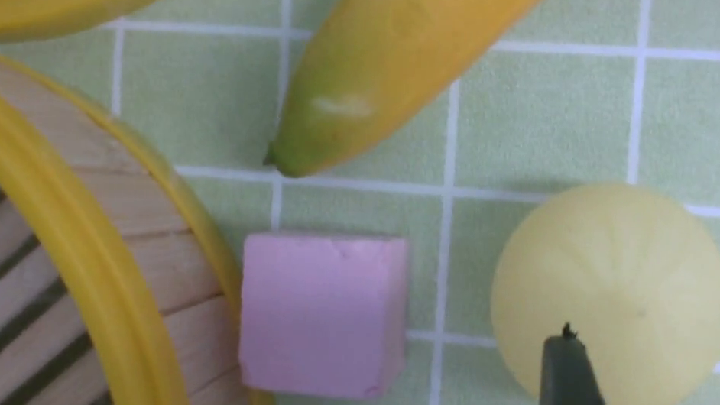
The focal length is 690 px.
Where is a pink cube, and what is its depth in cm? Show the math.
Pixel: (324, 312)
Opposite edges: (320, 396), (327, 232)
Apparent span = √((327 − 320)² + (396 − 232)²) = 164 px
Actual span ≈ 3.8 cm
Depth = focal length × actual span / apparent span = 690 × 3.8 / 164 = 16.0 cm
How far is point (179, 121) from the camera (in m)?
0.20
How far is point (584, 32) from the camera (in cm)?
18.7
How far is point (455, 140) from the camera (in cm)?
19.2
